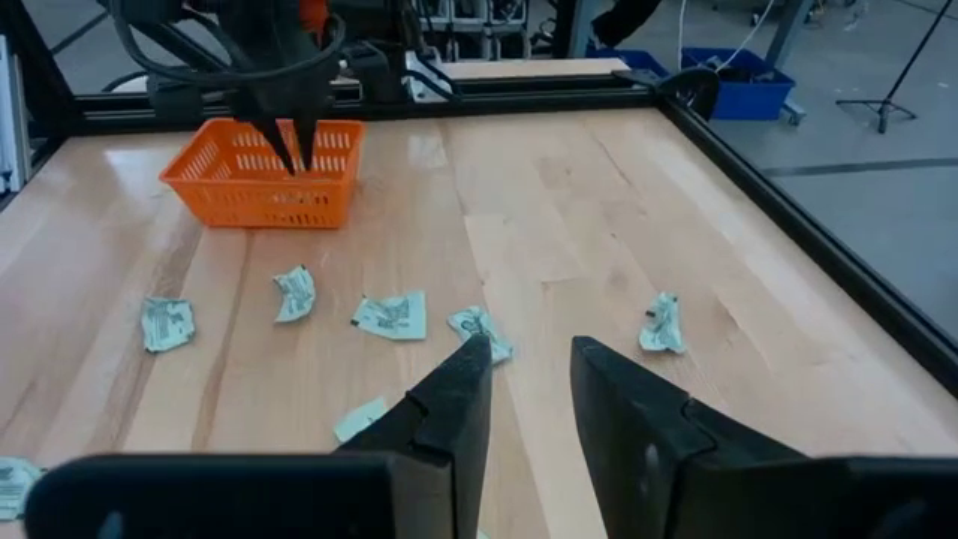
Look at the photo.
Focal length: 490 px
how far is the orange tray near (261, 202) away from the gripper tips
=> Around 368 mm.
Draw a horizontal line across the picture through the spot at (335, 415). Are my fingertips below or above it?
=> Above.
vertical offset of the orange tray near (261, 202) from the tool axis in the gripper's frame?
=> Down 31 mm.
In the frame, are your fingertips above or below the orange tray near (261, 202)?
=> Below.
